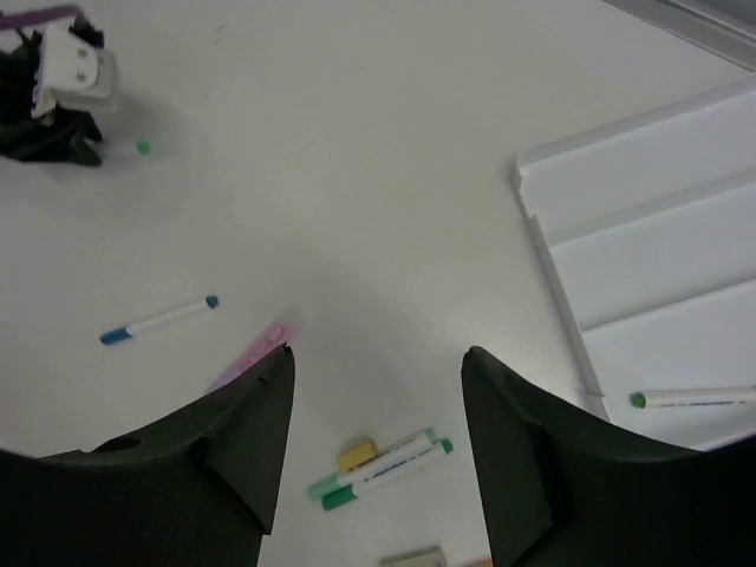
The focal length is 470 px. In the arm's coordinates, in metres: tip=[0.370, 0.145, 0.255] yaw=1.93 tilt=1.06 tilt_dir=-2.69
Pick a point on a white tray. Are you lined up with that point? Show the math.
White tray: at (639, 203)
Where the gripper would land if it went straight down: (430, 371)
Offset right in the image: about 0.187 m
Offset up in the image: about 0.142 m
Image right, in the arm's axes = (cos(yaw), sin(yaw)) = (cos(1.93), sin(1.93)) = (-0.352, 0.936)
Image up, in the arm's axes = (-sin(yaw), cos(yaw)) = (-0.936, -0.352)
Move = offset right * image right + offset up * image up = 0.187 * (-0.352, 0.936) + 0.142 * (-0.936, -0.352) = (-0.199, 0.125) m
New position = tip + move = (0.370, 0.145) + (-0.199, 0.125) = (0.171, 0.270) m
Length of the move = sqrt((-0.199)^2 + 0.125^2) = 0.235 m
Lined up (within 0.02 m)? 0.235 >= 0.02, so no
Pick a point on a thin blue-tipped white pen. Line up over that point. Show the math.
Thin blue-tipped white pen: at (130, 331)
Where the gripper would land if it went straight down: (430, 371)
Offset right in the image: about -0.290 m
Offset up in the image: about 0.041 m
Image right, in the arm's axes = (cos(yaw), sin(yaw)) = (cos(1.93), sin(1.93)) = (-0.352, 0.936)
Image up, in the arm's axes = (-sin(yaw), cos(yaw)) = (-0.936, -0.352)
Move = offset right * image right + offset up * image up = -0.290 * (-0.352, 0.936) + 0.041 * (-0.936, -0.352) = (0.064, -0.286) m
New position = tip + move = (0.370, 0.145) + (0.064, -0.286) = (0.434, -0.141) m
Length of the move = sqrt(0.064^2 + (-0.286)^2) = 0.293 m
Lined up before the move (within 0.02 m)? 0.293 >= 0.02, so no
